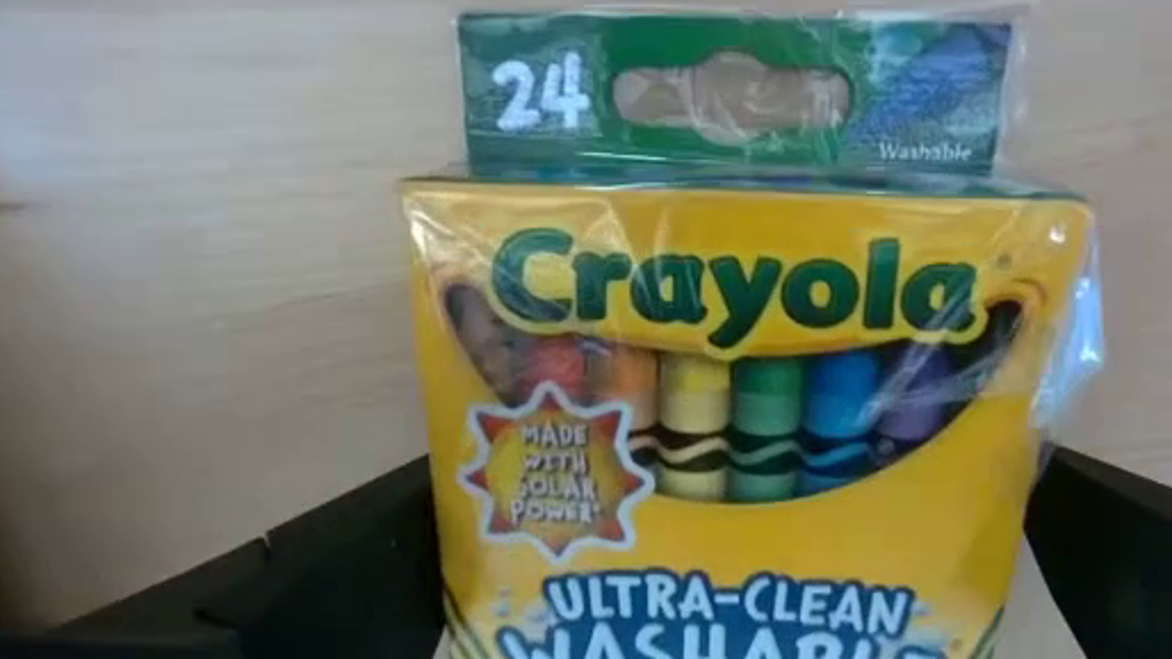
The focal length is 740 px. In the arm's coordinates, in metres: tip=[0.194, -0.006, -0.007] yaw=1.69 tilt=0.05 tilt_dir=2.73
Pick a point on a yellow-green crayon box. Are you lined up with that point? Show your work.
Yellow-green crayon box: pixel (749, 532)
Going straight down, the gripper lands at: (741, 483)
Error right in the picture ≈ -0.003 m
Error up in the picture ≈ 0.008 m (measured in the arm's xy plane; from this camera angle, the point appears below the landing spot)
Picture right, in the arm's axes = (cos(yaw), sin(yaw)) = (cos(1.69), sin(1.69)) = (-0.119, 0.993)
Picture up, in the arm's axes = (-sin(yaw), cos(yaw)) = (-0.993, -0.119)
Move = error right × picture right + error up × picture up = -0.003 × (-0.119, 0.993) + 0.008 × (-0.993, -0.119) = (-0.008, -0.004) m
Goal = tip + move = (0.194, -0.006) + (-0.008, -0.004) = (0.186, -0.010) m
Distance to move = √((-0.008)² + (-0.004)²) = 0.009 m
Lined up (within 0.02 m)? 0.009 < 0.02, so yes
